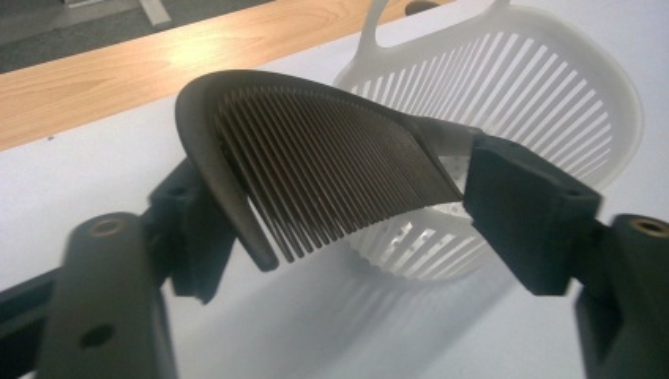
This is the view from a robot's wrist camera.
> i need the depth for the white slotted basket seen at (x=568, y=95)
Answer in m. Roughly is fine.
0.17m.
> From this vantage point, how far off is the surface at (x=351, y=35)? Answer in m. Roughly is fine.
0.29m.
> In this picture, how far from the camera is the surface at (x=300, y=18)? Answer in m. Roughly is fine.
0.33m.
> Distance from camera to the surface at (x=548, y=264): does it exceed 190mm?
No.
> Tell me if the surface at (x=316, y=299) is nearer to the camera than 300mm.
Yes.
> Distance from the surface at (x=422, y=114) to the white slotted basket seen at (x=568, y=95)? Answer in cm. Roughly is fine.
8cm.
